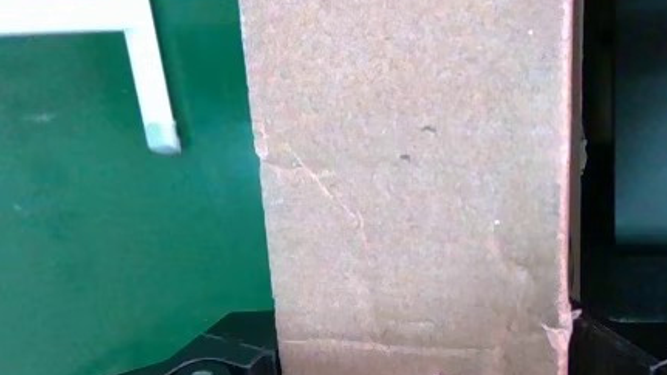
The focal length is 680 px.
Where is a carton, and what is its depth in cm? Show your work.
Position in the image: (415, 118)
Endpoints: (266, 233), (570, 233)
Span in the image = 570 - 266 = 304 px
True span ~ 5.6 cm
Distance from the camera = focal length * true span / span in the image = 680 * 5.6 / 304 = 12.5 cm
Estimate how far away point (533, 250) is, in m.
0.12
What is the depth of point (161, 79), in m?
1.27
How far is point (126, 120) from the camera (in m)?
1.36
